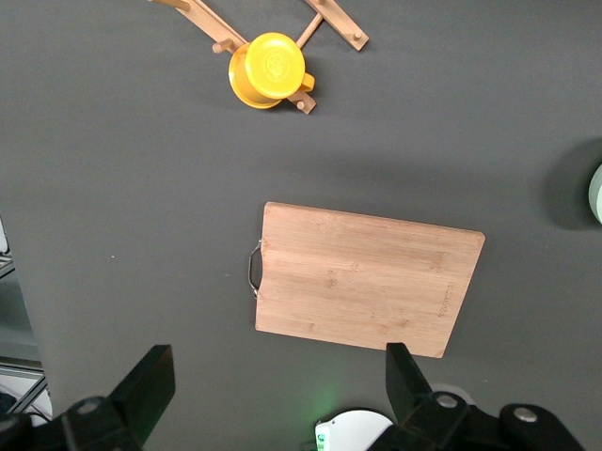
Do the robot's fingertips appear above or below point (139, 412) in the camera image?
In the camera image, the robot's fingertips are above point (139, 412).
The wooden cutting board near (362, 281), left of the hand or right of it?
Right for the wooden cutting board.
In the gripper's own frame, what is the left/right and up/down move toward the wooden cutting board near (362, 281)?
Go 10.4 centimeters to the right and 5.8 centimeters down.
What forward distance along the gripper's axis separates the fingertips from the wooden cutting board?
41.9 centimeters or so.
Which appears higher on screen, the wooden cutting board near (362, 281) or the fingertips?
In the frame, the wooden cutting board near (362, 281) appears higher than the fingertips.
